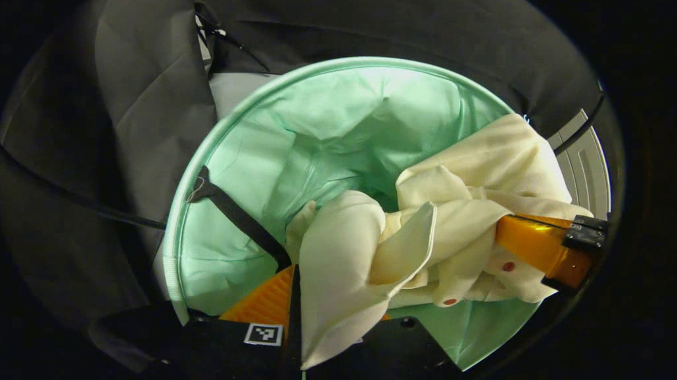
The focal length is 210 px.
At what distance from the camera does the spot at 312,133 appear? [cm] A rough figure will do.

19 cm.

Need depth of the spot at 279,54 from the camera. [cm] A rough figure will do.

64 cm.

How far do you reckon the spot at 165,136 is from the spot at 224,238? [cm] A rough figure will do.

54 cm.

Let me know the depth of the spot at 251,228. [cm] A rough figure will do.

14 cm.

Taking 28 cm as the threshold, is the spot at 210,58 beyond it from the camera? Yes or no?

Yes.

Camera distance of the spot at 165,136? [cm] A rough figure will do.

42 cm.

